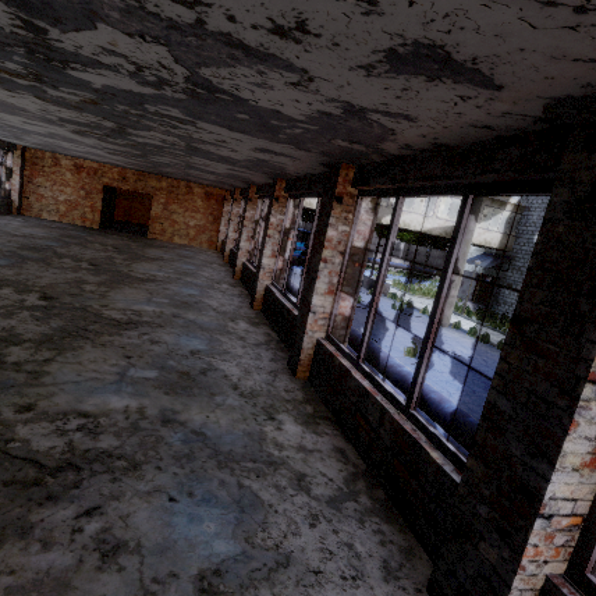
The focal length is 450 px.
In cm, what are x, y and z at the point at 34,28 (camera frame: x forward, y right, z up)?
(309, -181, 184)

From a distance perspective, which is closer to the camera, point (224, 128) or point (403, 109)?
point (403, 109)

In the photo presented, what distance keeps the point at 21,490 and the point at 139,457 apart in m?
0.95

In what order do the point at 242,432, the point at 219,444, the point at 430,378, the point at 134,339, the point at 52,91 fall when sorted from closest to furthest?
the point at 219,444
the point at 242,432
the point at 52,91
the point at 134,339
the point at 430,378

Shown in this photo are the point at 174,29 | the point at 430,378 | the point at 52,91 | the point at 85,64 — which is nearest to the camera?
the point at 174,29

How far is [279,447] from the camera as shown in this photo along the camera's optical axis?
4.58 metres

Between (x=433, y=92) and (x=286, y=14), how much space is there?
109 cm

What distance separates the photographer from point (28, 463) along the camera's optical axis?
11.4 ft

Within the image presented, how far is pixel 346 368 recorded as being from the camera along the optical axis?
549cm

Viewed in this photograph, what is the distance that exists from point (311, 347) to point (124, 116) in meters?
4.14

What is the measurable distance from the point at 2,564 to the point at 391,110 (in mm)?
3903

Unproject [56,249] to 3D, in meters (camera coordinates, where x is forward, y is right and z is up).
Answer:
(13.73, -7.54, 1.46)

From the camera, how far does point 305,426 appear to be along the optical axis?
520 centimetres

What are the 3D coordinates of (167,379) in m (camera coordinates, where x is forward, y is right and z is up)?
(5.71, -1.70, -1.07)

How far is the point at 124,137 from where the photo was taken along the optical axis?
8.57 metres

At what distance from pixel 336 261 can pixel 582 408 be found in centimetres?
451

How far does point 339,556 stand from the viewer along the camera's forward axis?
3197 mm

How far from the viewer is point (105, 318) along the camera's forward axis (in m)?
7.78

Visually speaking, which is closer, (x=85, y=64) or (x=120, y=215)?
(x=85, y=64)

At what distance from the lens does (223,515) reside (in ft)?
11.0

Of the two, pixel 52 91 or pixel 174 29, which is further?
pixel 52 91

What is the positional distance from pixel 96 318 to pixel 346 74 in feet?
21.1

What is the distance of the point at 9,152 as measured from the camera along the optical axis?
20611mm
